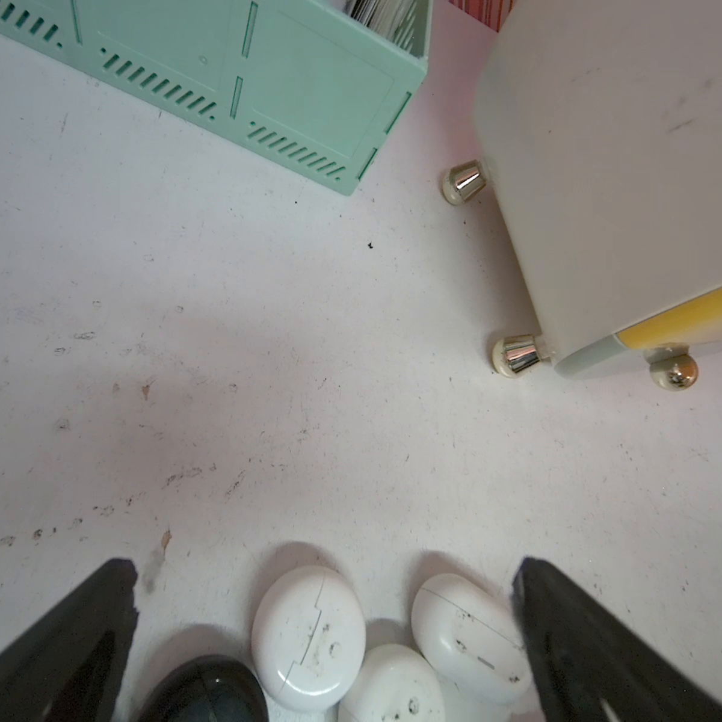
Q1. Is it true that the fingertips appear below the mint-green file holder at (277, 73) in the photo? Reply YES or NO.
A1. YES

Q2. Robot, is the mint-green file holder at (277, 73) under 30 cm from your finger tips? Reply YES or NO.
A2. YES

